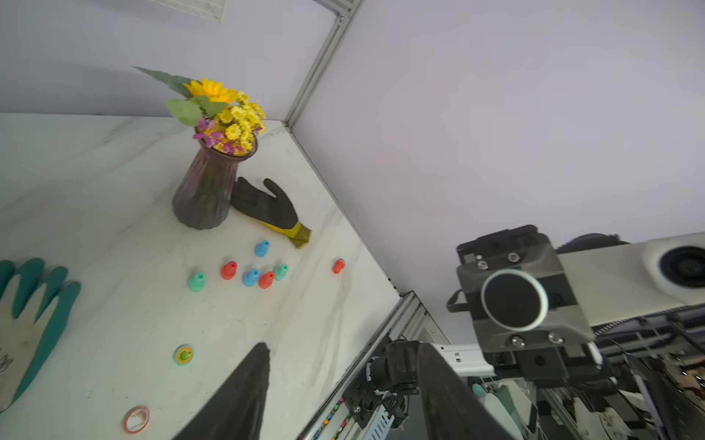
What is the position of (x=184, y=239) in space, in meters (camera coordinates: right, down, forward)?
(-0.319, 0.041, 0.487)

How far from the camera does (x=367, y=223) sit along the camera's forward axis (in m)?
0.868

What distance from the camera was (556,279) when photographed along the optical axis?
170 millimetres

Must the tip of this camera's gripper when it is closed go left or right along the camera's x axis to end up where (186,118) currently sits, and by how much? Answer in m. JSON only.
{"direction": "left", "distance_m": 0.232}

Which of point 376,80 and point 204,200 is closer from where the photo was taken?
point 204,200

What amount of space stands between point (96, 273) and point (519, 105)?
2.788 feet

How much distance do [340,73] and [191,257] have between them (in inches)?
25.76

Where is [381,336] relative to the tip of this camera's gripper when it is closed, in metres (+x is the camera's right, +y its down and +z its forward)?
(0.091, 0.243, 0.554)

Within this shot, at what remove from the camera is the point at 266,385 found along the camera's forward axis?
9.4 centimetres

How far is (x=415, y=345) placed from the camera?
49.5cm

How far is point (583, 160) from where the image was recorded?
0.513 m

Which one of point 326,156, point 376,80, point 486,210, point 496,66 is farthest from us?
point 326,156

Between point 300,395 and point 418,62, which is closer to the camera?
point 300,395

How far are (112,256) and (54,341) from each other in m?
0.126

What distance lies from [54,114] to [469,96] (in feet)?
2.835

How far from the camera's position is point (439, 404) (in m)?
0.081

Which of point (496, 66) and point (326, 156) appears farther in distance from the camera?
point (326, 156)

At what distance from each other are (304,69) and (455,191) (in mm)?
597

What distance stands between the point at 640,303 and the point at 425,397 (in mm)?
167

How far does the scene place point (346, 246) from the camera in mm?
752

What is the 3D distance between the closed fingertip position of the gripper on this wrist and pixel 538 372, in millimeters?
170

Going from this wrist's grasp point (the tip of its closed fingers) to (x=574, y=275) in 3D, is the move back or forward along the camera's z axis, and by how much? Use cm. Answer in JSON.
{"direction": "forward", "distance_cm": 8.0}

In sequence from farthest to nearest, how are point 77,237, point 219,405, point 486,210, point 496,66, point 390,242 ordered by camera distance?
point 390,242 > point 486,210 > point 496,66 > point 77,237 > point 219,405

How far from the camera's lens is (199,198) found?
45.9cm

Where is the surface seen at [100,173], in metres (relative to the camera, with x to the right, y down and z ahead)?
(-0.456, -0.075, 0.458)

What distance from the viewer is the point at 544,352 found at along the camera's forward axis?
17.8cm

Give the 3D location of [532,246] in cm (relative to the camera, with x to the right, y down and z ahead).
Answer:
(14.2, 2.1, 19.0)
